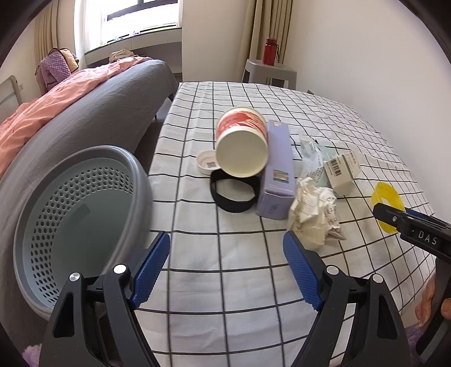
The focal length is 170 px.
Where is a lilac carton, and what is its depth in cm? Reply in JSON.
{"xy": [278, 189], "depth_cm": 15.6}
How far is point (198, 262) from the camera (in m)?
0.147
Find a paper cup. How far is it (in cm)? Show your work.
Position in the image: (241, 129)
Edge pixels: (217, 142), (267, 141)
Size in the image = sqrt((267 - 217)^2 + (142 - 141)^2) = 50 px
Actual size: about 4.8 cm
Depth = focal length * actual size / size in the image = 170 * 4.8 / 50 = 16.3 cm
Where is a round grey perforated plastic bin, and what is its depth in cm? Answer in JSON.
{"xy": [83, 218], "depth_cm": 27.0}
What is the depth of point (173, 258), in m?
0.144
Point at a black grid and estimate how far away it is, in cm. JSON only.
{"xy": [226, 302], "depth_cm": 12.6}
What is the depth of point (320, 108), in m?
0.440
